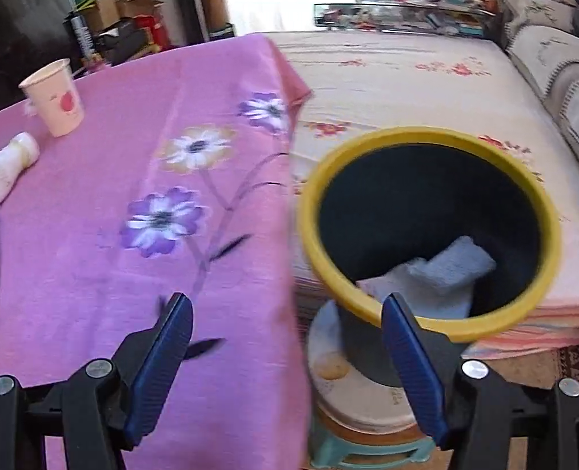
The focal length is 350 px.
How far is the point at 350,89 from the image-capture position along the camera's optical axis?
1.414 metres

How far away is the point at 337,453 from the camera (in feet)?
1.742

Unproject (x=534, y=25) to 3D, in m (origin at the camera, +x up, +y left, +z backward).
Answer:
(1.062, -1.291, -1.247)

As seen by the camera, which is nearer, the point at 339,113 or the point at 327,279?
the point at 327,279

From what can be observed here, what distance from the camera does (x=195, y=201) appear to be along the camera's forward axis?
0.792 feet

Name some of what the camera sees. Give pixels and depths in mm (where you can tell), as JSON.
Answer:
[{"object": "crumpled tissue", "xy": [448, 267], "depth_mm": 371}, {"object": "floral-sheeted bed", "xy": [403, 84], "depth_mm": 1402}, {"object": "yellow-rimmed bin", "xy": [423, 209], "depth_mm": 388}, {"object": "teal stool", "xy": [368, 456]}]

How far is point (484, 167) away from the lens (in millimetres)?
315

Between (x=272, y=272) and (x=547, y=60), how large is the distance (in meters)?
1.600

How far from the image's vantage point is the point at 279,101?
336 millimetres

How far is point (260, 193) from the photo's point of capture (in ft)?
0.786

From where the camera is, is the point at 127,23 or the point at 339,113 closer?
the point at 339,113

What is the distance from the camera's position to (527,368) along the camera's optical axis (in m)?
0.728

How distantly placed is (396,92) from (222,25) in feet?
5.685

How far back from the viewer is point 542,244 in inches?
9.40

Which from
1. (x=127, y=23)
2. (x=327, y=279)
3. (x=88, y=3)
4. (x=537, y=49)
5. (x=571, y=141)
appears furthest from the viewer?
(x=127, y=23)

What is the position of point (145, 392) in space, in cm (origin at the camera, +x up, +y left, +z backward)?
(-3.8, 3.4, -7.2)

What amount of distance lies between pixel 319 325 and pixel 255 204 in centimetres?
29.5

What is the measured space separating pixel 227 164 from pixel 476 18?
7.962ft
